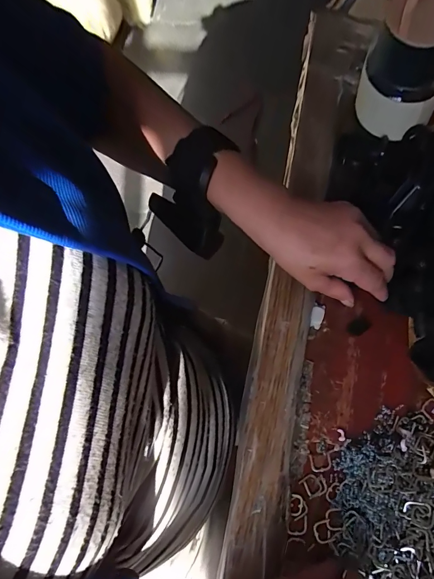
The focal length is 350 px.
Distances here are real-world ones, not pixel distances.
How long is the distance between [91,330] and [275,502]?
206 millimetres

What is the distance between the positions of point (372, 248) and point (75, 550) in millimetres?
273

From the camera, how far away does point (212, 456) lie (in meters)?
0.316

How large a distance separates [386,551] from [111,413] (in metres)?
0.239

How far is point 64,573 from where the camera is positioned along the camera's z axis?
15.2cm

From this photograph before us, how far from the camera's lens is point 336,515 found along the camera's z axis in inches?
10.20

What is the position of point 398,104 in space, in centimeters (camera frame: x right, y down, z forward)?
(17.2, -16.4, 34.5)

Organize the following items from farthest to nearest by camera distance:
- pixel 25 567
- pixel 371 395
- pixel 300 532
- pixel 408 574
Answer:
pixel 371 395 → pixel 300 532 → pixel 408 574 → pixel 25 567

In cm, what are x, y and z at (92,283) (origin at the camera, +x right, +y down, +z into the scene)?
(-5.8, 0.2, 19.7)

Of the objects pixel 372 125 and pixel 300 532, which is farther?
pixel 372 125

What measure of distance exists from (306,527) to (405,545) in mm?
83

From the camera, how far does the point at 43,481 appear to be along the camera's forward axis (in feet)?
0.510

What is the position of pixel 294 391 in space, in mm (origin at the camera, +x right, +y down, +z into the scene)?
(71, 96, 302)

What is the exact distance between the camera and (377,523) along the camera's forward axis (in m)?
0.235

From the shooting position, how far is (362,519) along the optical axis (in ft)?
0.802

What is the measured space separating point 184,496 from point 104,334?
17.4 centimetres

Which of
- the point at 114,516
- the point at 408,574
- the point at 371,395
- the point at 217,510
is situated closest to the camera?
the point at 114,516

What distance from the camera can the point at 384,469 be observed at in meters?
0.253

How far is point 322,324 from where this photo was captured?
335mm

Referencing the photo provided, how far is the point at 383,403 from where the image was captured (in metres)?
0.291

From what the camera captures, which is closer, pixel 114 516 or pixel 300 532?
pixel 114 516

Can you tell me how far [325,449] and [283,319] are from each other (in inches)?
5.03

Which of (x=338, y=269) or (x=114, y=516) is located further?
(x=338, y=269)
